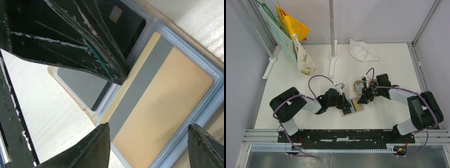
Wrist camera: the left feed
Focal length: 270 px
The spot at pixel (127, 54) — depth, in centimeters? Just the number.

19.9

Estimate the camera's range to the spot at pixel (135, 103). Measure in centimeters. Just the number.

18.7

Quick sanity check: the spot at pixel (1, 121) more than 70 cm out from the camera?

Nope.

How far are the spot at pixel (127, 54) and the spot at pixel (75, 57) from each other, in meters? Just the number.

0.037

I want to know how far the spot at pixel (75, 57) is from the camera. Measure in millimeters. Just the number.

193

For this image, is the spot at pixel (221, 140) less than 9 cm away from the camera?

Nope.

